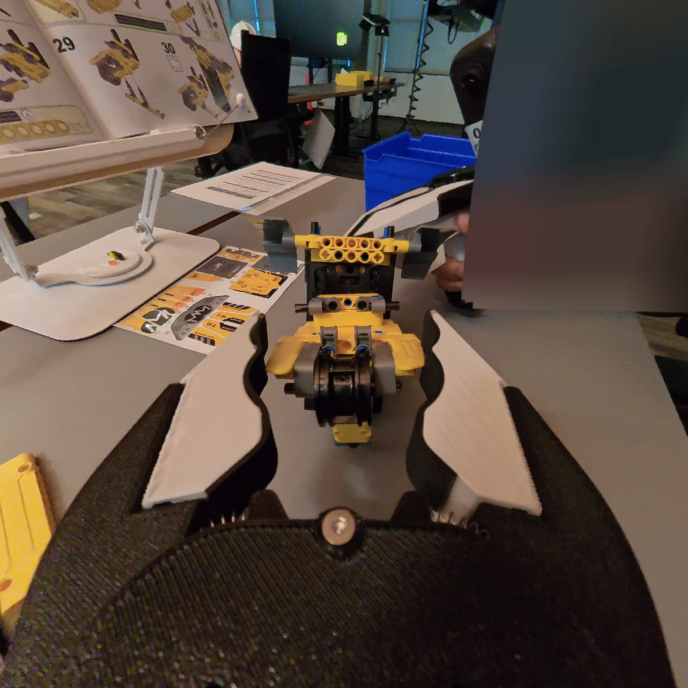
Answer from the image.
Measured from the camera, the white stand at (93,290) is 0.321 m away.
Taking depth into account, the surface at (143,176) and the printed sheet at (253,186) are 3.219 m apart.
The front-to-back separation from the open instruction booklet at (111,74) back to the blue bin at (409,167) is 0.178 m.
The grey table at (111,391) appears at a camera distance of 0.233 m.
